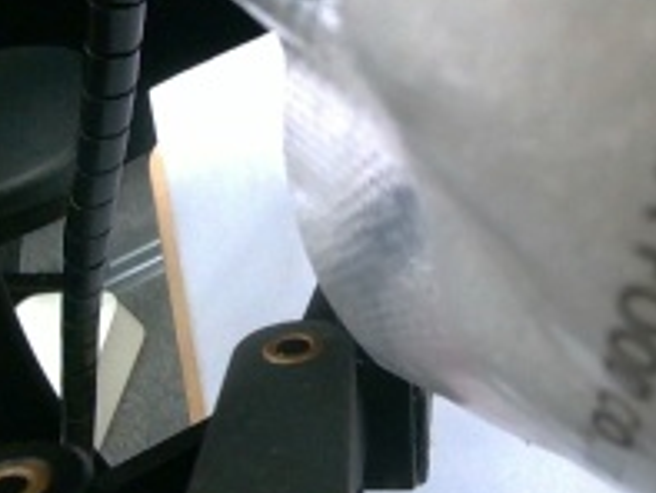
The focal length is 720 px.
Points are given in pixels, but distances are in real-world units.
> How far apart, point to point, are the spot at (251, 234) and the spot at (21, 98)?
9.4 centimeters
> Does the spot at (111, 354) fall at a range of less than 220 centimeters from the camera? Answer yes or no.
Yes
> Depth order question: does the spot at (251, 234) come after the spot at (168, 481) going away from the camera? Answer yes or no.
Yes
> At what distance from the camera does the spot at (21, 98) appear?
26.3 centimeters
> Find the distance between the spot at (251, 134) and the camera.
34.1 centimeters
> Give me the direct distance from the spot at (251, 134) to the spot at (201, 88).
5.2 centimeters
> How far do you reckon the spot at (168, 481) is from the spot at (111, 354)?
122.1 centimeters
